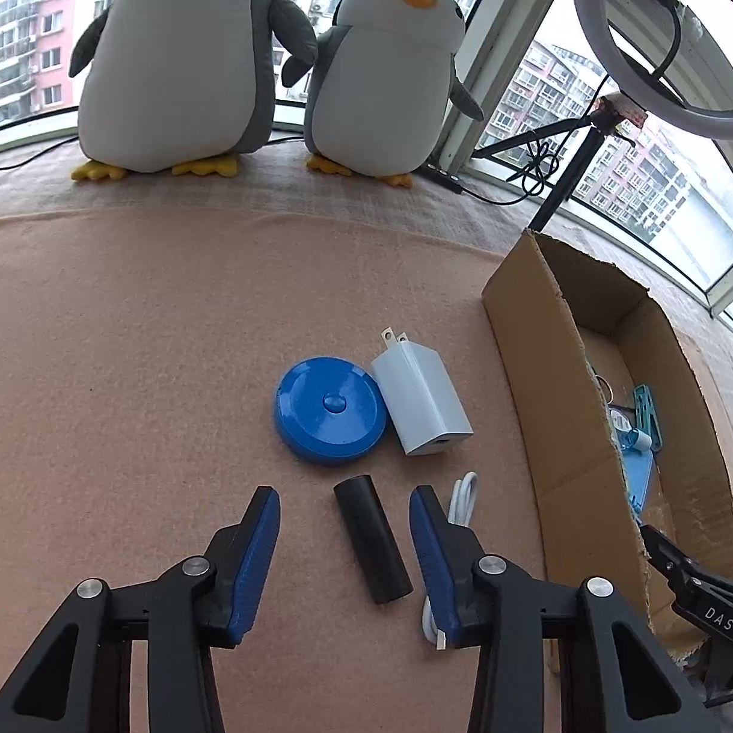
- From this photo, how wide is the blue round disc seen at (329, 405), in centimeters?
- roughly 4.8 centimeters
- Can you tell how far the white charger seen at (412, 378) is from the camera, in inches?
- roughly 6.0 inches
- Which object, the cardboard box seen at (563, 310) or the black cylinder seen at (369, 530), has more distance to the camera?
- the cardboard box
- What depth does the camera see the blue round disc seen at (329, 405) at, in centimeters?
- roughly 15.5 centimeters
